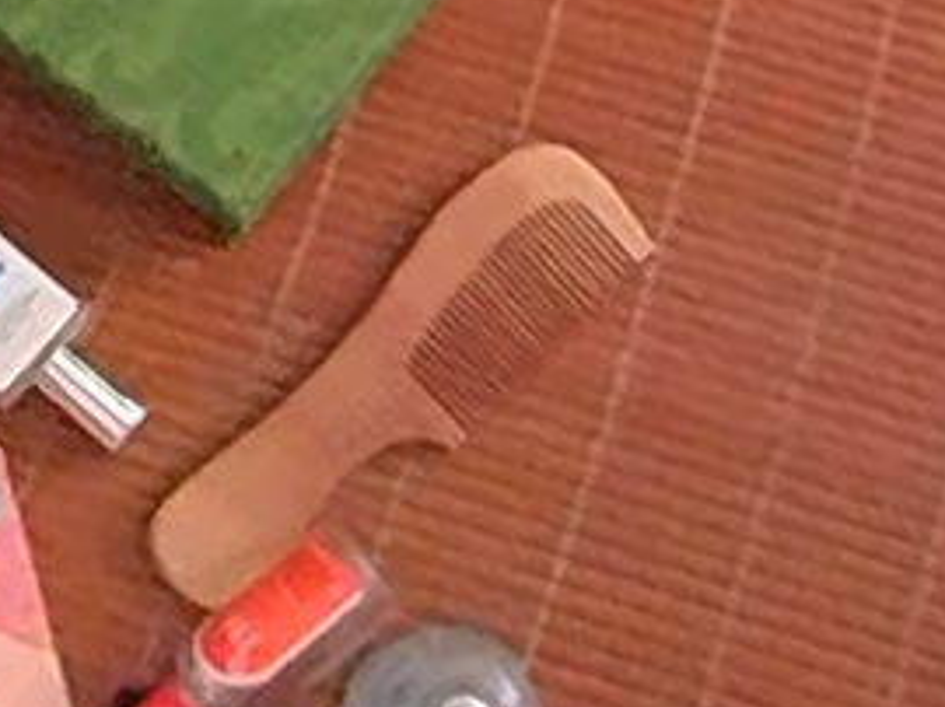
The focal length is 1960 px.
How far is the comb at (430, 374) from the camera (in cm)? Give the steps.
Edges: (175, 591), (605, 176)
True size ≈ 17.5 cm
Size in pixels = √((605 − 175)² + (591 − 176)²) = 598 px
Distance = focal length × true size / size in pixels = 1960 × 17.5 / 598 = 57.4 cm
